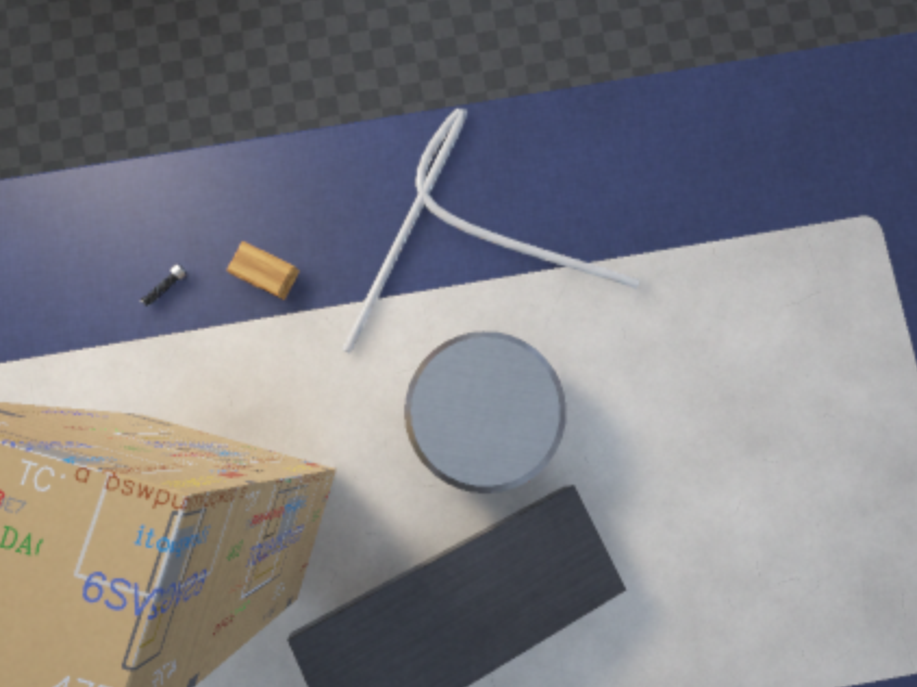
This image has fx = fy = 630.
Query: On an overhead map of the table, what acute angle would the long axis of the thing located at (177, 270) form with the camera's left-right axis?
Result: around 43°
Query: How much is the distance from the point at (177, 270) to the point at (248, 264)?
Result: around 1.7 inches
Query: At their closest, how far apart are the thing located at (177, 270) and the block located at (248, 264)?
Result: around 1.0 inches
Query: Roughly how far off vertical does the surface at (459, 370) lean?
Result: around 90°
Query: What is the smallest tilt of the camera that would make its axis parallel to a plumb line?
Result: around 9°
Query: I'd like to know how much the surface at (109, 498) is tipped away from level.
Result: around 0°
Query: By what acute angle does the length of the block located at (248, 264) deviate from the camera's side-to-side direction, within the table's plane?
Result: around 26°
